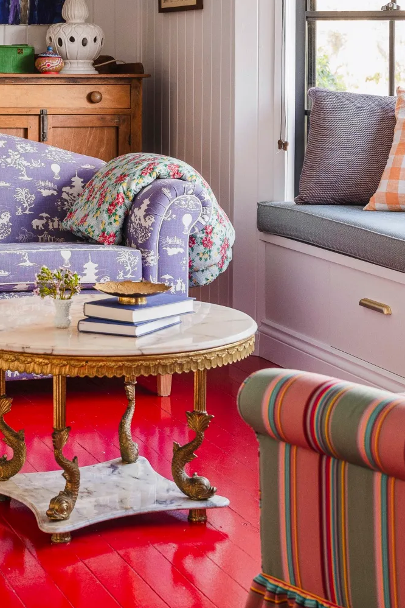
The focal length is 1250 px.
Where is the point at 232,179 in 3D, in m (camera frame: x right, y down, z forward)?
(0.12, -0.50, 5.06)

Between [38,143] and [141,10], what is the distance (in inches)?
50.7

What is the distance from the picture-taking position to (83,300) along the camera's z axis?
340 centimetres

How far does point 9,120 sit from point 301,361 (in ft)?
5.44

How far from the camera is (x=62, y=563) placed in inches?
115

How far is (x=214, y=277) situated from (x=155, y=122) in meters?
1.49

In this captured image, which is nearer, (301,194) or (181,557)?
(181,557)

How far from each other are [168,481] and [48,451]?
0.49 metres

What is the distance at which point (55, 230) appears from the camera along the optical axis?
4.78m

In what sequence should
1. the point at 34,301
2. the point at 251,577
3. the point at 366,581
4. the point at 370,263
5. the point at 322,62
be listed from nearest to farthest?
the point at 366,581
the point at 251,577
the point at 34,301
the point at 370,263
the point at 322,62

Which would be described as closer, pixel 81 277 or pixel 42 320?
pixel 42 320

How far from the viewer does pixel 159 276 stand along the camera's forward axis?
4.41 meters

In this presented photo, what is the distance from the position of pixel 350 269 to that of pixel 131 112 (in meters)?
1.60

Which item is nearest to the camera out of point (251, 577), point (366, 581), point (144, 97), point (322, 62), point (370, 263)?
point (366, 581)

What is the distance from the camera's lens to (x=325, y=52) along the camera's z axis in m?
5.01

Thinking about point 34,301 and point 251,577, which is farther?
point 34,301

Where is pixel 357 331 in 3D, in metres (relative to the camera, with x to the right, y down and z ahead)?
(0.53, 0.09, 4.35)

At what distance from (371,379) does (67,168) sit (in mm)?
1446

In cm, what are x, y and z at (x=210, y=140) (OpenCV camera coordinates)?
(3, -69, 526)

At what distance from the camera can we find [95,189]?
458 cm

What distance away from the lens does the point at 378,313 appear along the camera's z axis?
4213 mm

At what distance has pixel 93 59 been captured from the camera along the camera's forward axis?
5576 millimetres

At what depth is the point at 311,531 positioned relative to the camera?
232 centimetres
